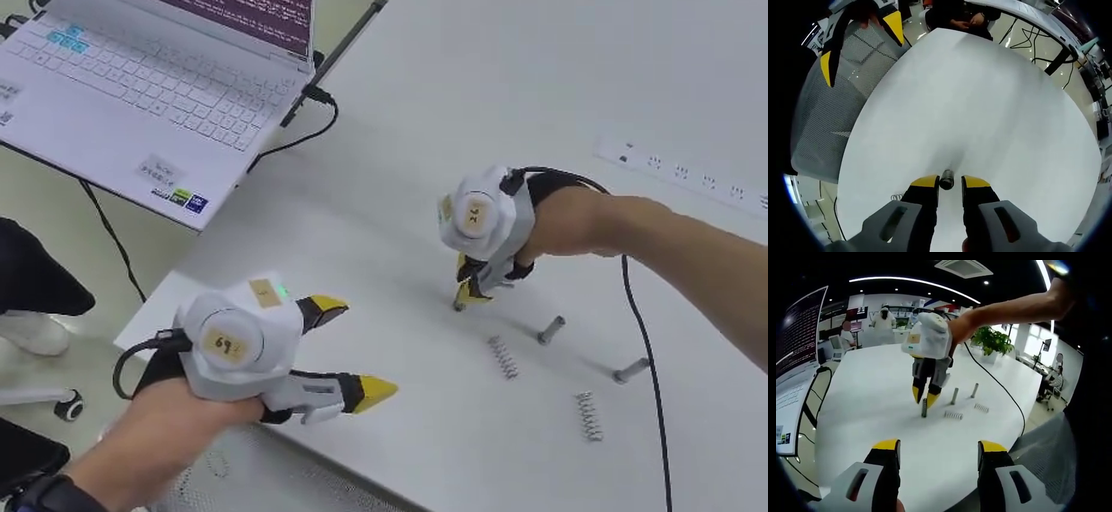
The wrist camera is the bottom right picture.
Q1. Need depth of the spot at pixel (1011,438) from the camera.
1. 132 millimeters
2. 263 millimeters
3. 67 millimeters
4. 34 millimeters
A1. 2.

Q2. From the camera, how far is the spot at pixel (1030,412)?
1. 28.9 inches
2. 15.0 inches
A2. 2.

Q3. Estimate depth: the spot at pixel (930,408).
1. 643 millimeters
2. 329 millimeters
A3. 2.

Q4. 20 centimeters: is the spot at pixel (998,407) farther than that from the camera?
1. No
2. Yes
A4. 2.

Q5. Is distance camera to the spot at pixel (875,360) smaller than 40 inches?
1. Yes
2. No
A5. 1.

